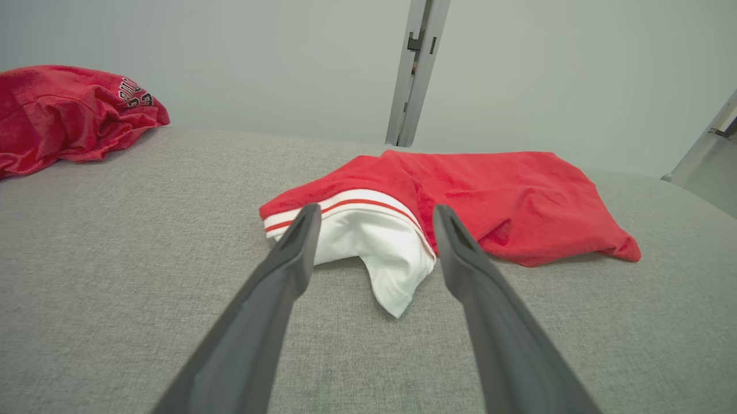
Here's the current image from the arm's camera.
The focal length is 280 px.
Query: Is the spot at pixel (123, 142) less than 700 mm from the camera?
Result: Yep
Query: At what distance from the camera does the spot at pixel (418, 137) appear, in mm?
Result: About 746 mm
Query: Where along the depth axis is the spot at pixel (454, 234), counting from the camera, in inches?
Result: About 3.5 in
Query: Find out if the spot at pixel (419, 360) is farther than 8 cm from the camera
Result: Yep
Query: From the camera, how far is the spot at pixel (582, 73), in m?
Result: About 0.686 m
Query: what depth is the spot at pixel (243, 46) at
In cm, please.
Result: About 57.4 cm
